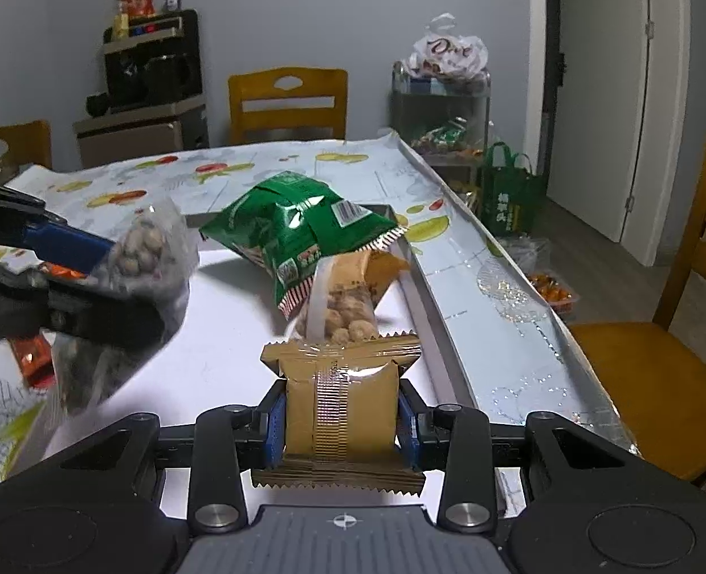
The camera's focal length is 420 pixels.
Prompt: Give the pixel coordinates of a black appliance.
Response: <153, 68>

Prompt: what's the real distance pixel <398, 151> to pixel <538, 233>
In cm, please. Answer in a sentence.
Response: Going straight from pixel <398, 151> to pixel <538, 233> covers 195.6 centimetres.

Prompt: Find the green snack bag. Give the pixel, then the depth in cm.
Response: <301, 228>, 27.3 centimetres

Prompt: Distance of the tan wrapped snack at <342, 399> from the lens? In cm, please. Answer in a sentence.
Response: Relative to the camera, the tan wrapped snack at <342, 399> sits at a depth of 12.2 centimetres.

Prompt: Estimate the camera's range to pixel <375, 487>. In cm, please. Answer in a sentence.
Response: Pixel <375, 487> is at a depth of 11.8 centimetres.

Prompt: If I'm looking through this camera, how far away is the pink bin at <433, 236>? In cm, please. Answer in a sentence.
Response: I don't see a pink bin.

